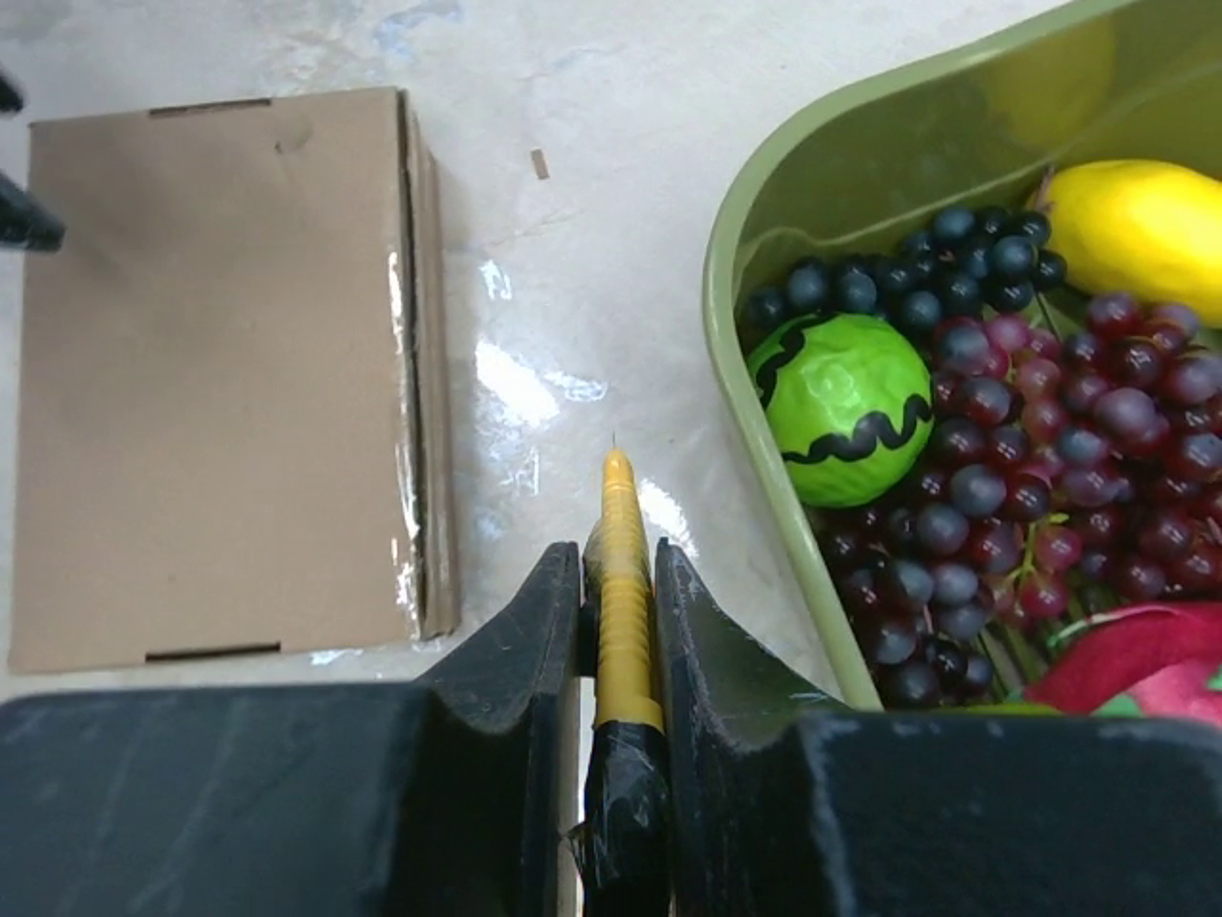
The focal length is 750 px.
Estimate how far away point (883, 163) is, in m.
0.279
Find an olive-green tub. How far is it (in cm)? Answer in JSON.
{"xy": [1100, 77], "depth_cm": 27.6}
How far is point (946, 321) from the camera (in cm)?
32.7
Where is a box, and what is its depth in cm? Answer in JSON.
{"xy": [235, 430], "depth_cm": 33.3}
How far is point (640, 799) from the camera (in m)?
0.087
